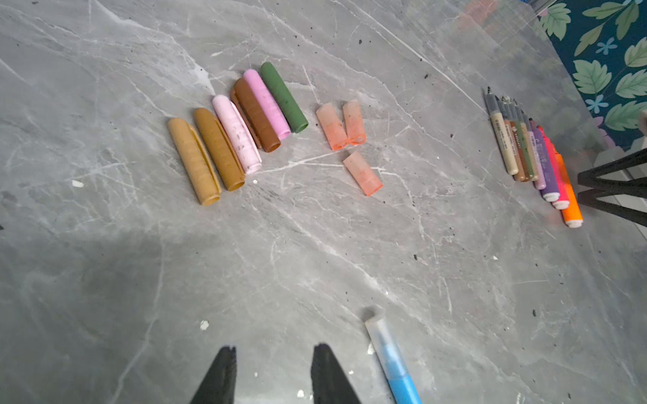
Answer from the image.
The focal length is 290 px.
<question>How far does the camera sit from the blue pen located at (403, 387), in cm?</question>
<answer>Approximately 20 centimeters.</answer>
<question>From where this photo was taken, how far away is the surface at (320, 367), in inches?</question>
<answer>Approximately 3 inches.</answer>
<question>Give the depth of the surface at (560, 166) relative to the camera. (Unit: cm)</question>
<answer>Approximately 44 centimeters.</answer>
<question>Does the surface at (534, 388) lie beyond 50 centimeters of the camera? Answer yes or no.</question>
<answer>No.</answer>
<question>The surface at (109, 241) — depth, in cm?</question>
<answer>Approximately 14 centimeters.</answer>
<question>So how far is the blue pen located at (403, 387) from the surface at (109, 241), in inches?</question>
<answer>Approximately 8 inches.</answer>
